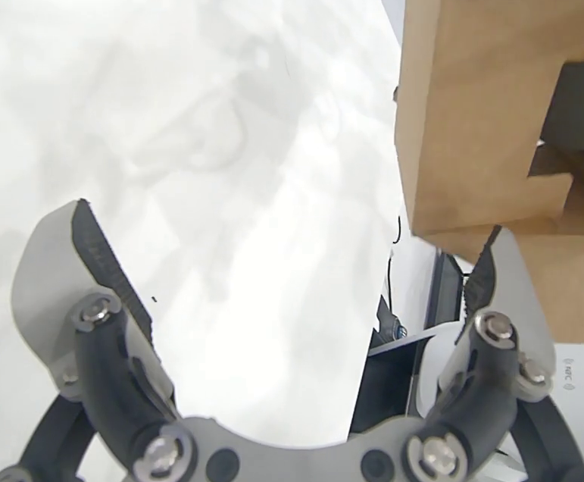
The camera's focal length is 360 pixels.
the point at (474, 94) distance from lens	0.100 m
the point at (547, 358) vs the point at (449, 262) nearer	the point at (547, 358)
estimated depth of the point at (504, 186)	0.122 m
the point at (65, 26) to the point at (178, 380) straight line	0.230 m
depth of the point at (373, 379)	0.796 m
